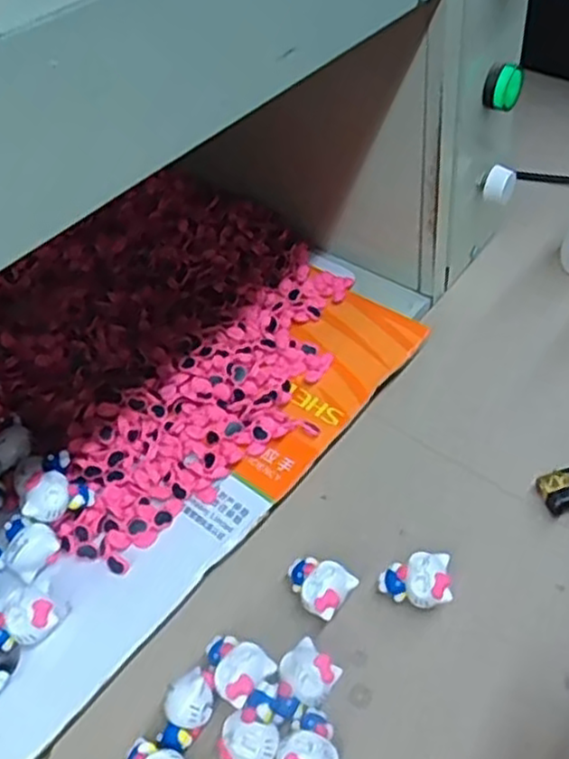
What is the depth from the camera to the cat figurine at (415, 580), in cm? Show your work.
Opposite edges: (377, 581), (452, 581)
Actual size parallel to the image plane ≈ 3.7 cm
Size in the image = 452 - 377 = 75 px
Focal length ≈ 720 px
Distance = focal length × actual size / size in the image = 720 × 3.7 / 75 = 35.5 cm
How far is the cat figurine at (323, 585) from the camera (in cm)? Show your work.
Opposite edges: (292, 563), (343, 602)
Actual size parallel to the image plane ≈ 3.2 cm
Size in the image = √((343 - 292)² + (602 - 563)²) = 64 px
Distance = focal length × actual size / size in the image = 720 × 3.2 / 64 = 36.0 cm
